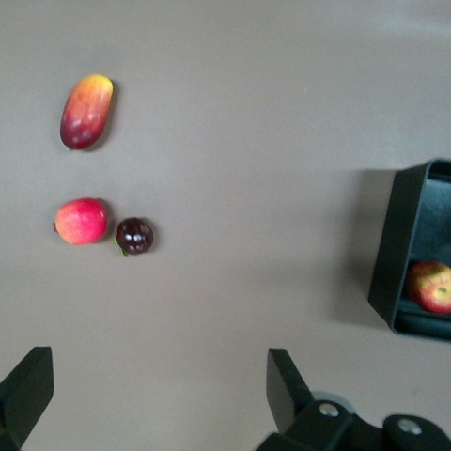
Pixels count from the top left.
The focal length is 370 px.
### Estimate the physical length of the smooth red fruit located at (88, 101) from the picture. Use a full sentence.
The actual length of the smooth red fruit located at (88, 101) is close to 0.116 m.

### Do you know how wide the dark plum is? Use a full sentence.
The dark plum is approximately 0.058 m in width.

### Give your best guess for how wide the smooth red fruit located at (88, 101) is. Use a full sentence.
Measured across, the smooth red fruit located at (88, 101) comes to 0.062 m.

